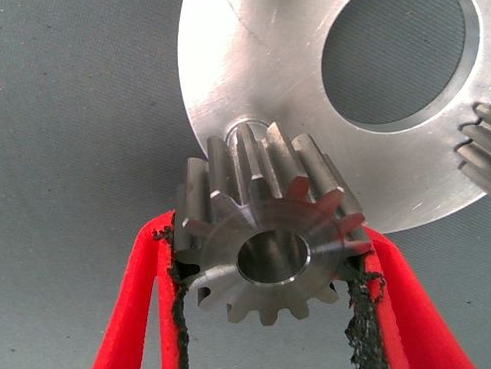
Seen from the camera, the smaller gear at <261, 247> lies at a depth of 0.083 m.
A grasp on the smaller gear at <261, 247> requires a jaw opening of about 0.039 m.
